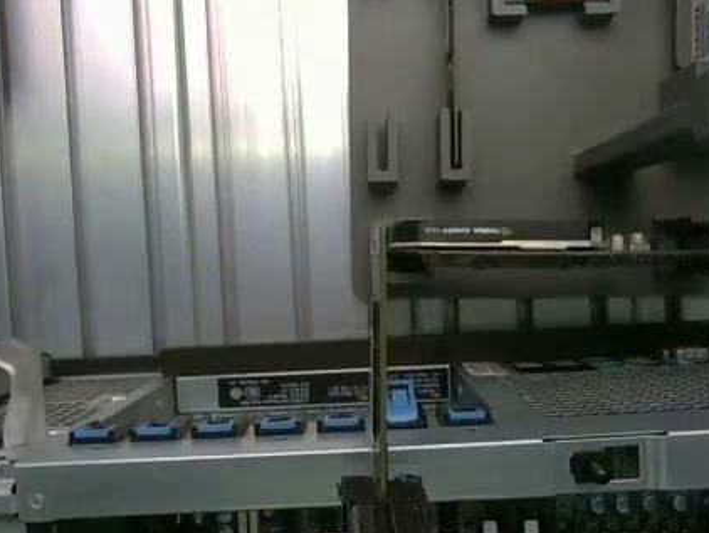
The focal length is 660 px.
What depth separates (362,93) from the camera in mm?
350

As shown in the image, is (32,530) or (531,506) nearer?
(32,530)

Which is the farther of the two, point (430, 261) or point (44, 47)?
point (44, 47)

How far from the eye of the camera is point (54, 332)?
1.169ft

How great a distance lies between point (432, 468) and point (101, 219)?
248 mm

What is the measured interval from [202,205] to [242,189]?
2.4cm

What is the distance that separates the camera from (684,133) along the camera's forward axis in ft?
0.784

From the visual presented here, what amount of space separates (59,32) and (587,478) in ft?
1.120

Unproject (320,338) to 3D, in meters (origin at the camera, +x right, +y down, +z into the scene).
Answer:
(-0.019, 0.039, 0.356)

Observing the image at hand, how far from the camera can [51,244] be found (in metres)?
0.357

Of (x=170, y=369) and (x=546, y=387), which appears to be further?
(x=170, y=369)

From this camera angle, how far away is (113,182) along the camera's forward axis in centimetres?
35.8

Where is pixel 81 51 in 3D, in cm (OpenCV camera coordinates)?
(-14.9, -11.7, 35.9)

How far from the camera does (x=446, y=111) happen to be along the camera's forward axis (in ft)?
1.090

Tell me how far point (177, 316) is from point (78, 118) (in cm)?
12.1

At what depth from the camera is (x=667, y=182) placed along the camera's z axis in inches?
13.74

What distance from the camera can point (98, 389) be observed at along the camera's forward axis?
12.51 inches
